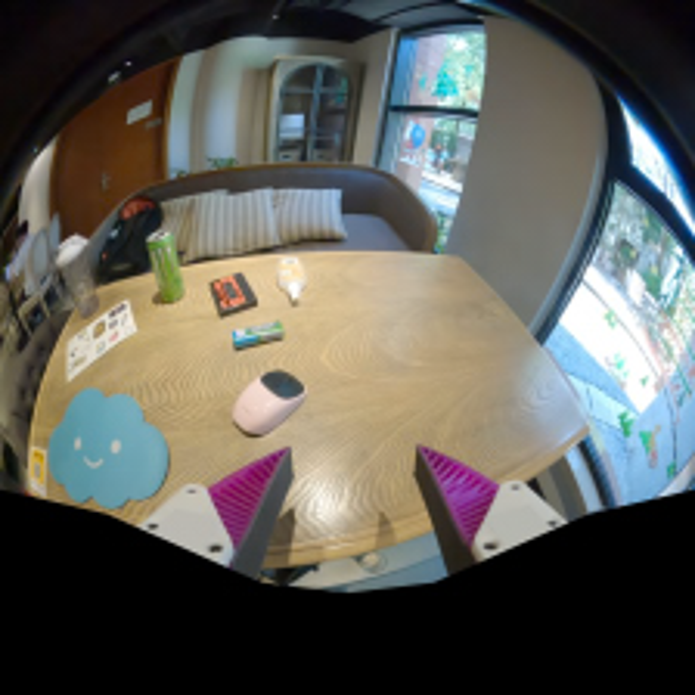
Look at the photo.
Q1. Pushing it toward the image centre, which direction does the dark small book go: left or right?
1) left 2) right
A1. 2

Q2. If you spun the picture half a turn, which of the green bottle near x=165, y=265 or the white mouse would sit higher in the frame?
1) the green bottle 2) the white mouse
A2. 2

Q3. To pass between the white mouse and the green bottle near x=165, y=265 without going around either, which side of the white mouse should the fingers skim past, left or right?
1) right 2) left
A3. 2

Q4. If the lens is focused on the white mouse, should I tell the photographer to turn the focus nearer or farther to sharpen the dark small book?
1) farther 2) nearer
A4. 1

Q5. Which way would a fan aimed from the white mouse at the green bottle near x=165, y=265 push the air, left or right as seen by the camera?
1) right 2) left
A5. 2

